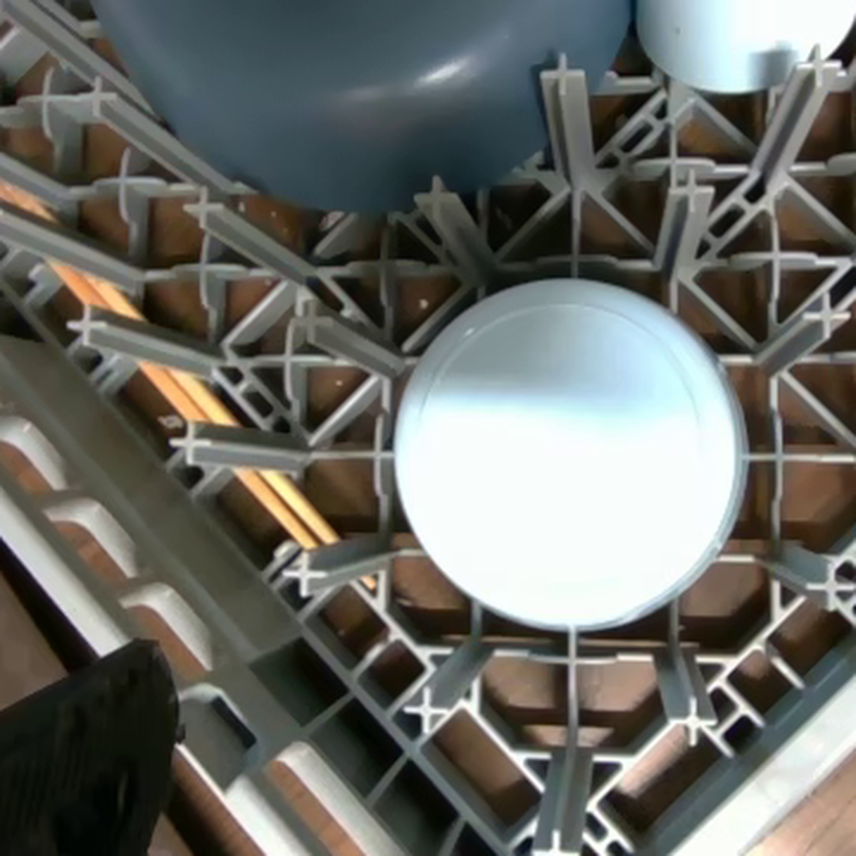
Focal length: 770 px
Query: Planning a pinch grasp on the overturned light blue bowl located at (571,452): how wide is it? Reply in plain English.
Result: Looks like 4.0 inches.
